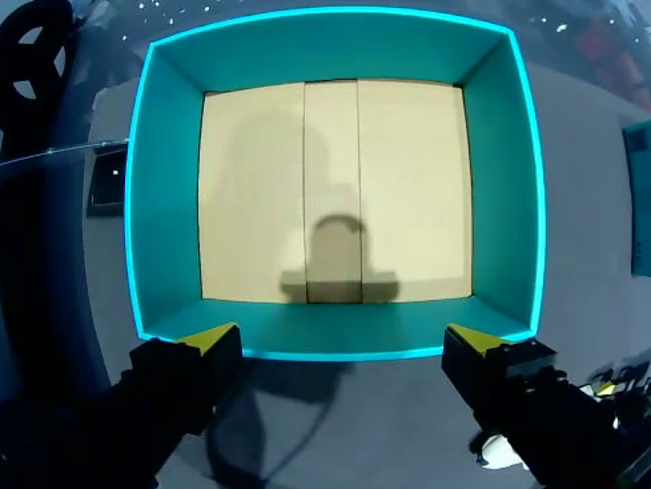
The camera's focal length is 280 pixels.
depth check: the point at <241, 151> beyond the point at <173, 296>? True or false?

true

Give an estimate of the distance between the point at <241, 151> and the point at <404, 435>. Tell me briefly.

About 18.5 inches.

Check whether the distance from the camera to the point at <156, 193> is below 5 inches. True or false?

false

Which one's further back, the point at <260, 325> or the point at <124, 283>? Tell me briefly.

The point at <124, 283>, by depth.

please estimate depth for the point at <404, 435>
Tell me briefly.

Approximately 13.9 inches.

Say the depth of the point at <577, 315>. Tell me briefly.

Somewhere near 12.6 inches.

